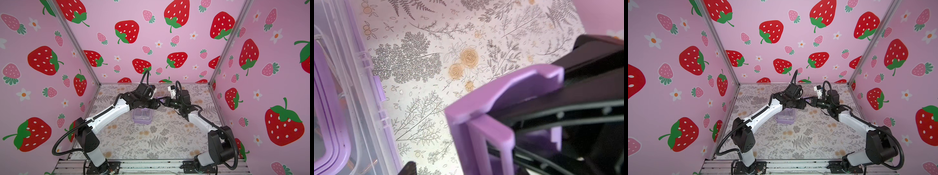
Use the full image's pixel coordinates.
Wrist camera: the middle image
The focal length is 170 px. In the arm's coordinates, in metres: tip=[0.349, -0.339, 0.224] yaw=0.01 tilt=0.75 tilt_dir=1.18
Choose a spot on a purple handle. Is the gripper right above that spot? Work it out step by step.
Purple handle: pixel (329, 99)
Spot straight below the gripper: (462, 171)
Gap right in the image: about -0.095 m
Gap up in the image: about 0.042 m
Image right, in the arm's axes = (cos(yaw), sin(yaw)) = (cos(0.01), sin(0.01)) = (1.000, 0.010)
Image up, in the arm's axes = (-sin(yaw), cos(yaw)) = (-0.010, 1.000)
Move = gap right * image right + gap up * image up = -0.095 * (1.000, 0.010) + 0.042 * (-0.010, 1.000) = (-0.095, 0.041) m
Target = tip + move = (0.349, -0.339) + (-0.095, 0.041) = (0.254, -0.298) m
Distance to move = sqrt((-0.095)^2 + 0.041^2) = 0.103 m
Lined up (within 0.02 m)? 0.103 >= 0.02, so no
